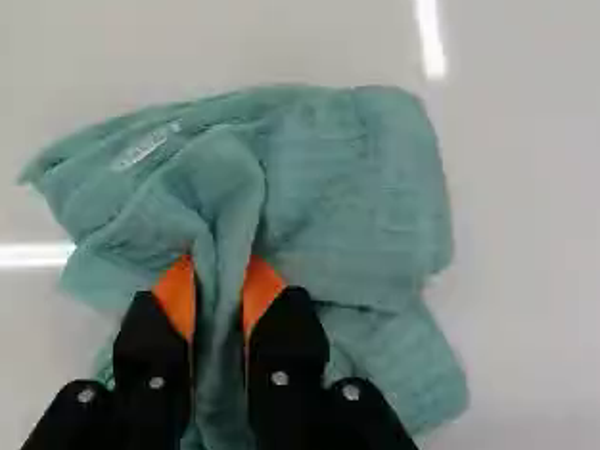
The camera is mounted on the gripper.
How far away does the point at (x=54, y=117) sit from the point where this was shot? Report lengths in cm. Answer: Close to 21.6cm.
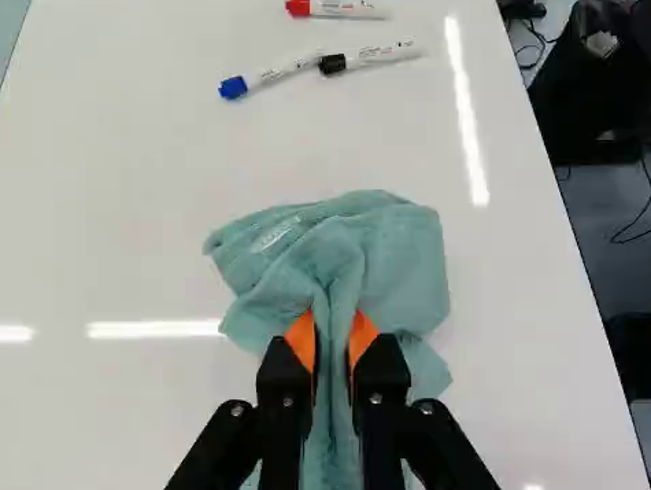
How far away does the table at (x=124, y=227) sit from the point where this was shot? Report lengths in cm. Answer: Close to 32.2cm.
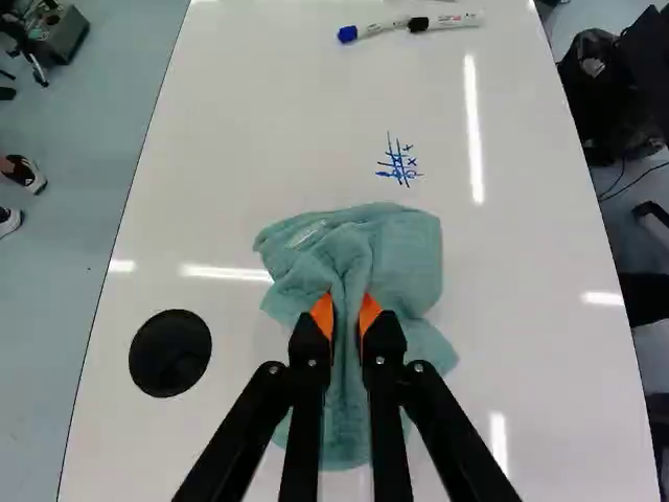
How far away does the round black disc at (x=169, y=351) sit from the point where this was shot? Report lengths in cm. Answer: Close to 26.9cm.
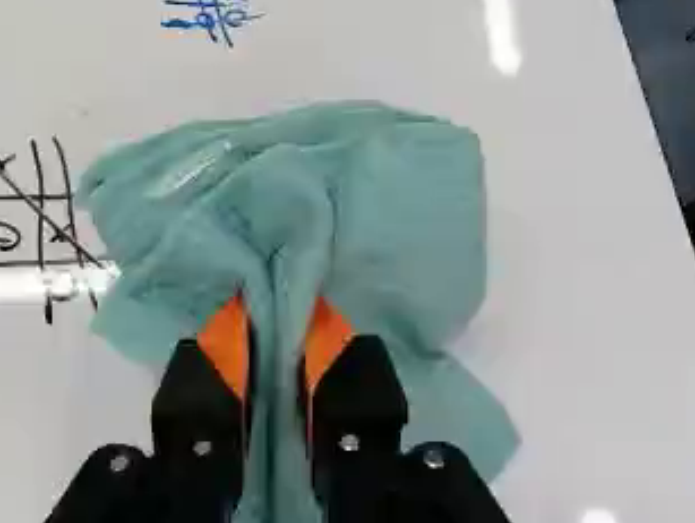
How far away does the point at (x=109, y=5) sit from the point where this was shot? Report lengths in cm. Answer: Close to 31.2cm.
